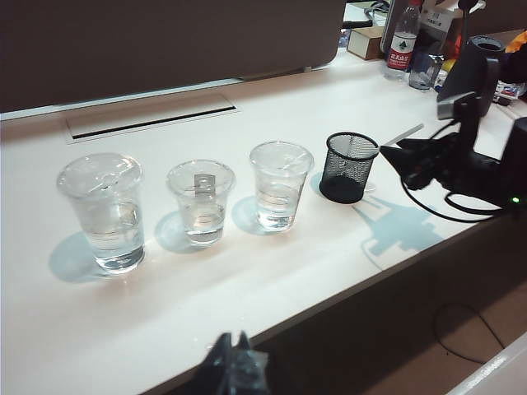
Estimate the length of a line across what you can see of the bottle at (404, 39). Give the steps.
Physical size ≈ 6.4 cm
Endpoints: (393, 36), (414, 42)
Size in pixels = √((414 − 393)² + (42 − 36)²) = 22 px
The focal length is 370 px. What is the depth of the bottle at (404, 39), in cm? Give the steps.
Distance = focal length × physical size / size in pixels = 370 × 6.4 / 22 = 107.6 cm
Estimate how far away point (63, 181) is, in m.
0.436
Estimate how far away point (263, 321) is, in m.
0.483
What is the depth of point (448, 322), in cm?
140.2
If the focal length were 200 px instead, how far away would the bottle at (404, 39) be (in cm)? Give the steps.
Distance = focal length × physical size / size in pixels = 200 × 6.4 / 22 = 58.2 cm
